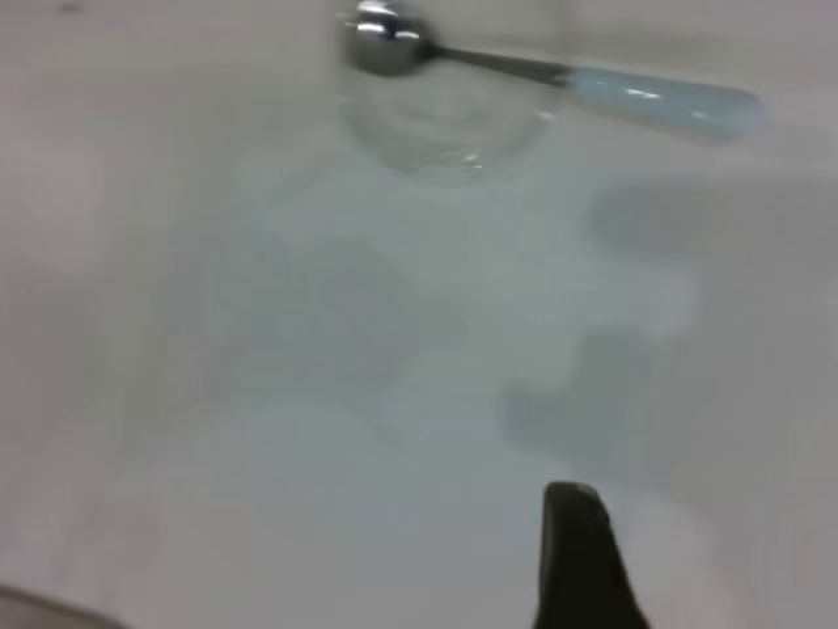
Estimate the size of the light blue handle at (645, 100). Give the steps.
Real size ≈ 6.8 cm
Edges: (570, 89), (760, 117)
Size in pixels = sqrt((760 - 570)^2 + (117 - 89)^2) = 192 px
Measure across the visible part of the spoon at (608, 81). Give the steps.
Real size ≈ 15.5 cm
Edges: (347, 29), (759, 112)
Size in pixels = sqrt((759 - 347)^2 + (112 - 29)^2) = 420 px
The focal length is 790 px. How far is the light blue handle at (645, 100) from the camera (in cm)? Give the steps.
Depth = focal length * real size / size in pixels = 790 * 6.8 / 192 = 28.0 cm
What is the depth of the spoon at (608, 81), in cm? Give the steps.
Depth = focal length * real size / size in pixels = 790 * 15.5 / 420 = 29.2 cm
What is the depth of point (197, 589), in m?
0.341
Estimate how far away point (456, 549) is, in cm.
31.9
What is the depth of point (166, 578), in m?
0.343
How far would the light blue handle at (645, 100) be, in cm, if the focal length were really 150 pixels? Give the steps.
Depth = focal length * real size / size in pixels = 150 * 6.8 / 192 = 5.3 cm
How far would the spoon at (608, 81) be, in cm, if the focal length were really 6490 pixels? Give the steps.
Depth = focal length * real size / size in pixels = 6490 * 15.5 / 420 = 239.5 cm
